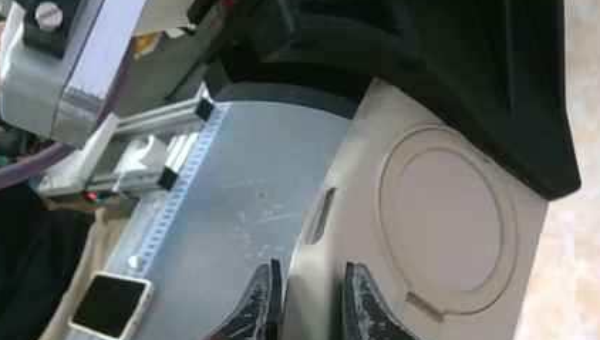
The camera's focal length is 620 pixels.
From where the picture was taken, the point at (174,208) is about 0.838 meters away.
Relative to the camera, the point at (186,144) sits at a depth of 0.924 meters.
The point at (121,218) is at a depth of 1.004 meters.
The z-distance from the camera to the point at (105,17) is 0.143 meters.
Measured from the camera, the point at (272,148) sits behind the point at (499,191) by 0.552 meters.
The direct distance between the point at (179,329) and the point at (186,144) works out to 0.333 meters.
